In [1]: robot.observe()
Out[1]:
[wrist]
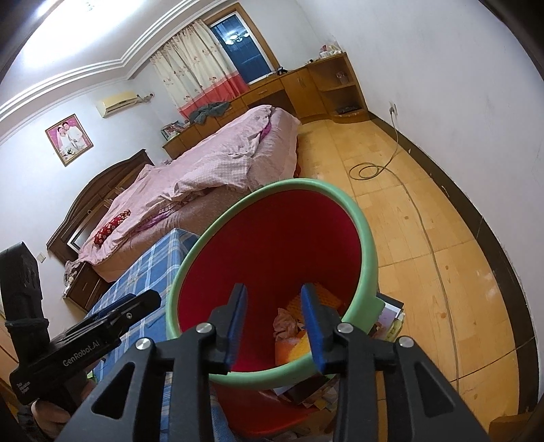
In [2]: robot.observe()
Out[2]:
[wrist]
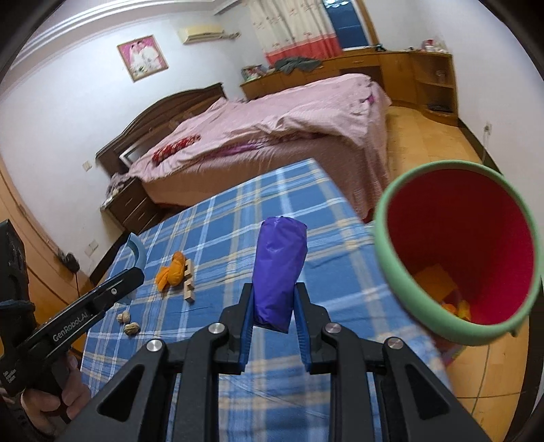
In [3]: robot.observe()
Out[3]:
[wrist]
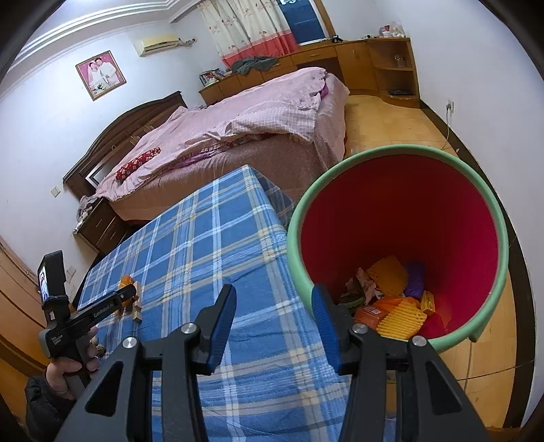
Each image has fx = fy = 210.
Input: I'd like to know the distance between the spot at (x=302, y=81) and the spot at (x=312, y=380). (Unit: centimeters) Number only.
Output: 151.7
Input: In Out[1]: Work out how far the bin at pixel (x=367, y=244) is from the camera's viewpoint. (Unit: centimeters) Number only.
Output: 16.3
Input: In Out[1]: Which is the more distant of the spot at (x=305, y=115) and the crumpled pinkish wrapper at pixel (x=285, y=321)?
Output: spot at (x=305, y=115)
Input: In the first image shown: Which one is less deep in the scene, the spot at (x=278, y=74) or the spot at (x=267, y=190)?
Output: spot at (x=267, y=190)
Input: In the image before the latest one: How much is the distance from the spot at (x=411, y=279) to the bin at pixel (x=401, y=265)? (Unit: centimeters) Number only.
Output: 1.7
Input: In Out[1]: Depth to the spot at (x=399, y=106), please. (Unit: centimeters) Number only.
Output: 96.2
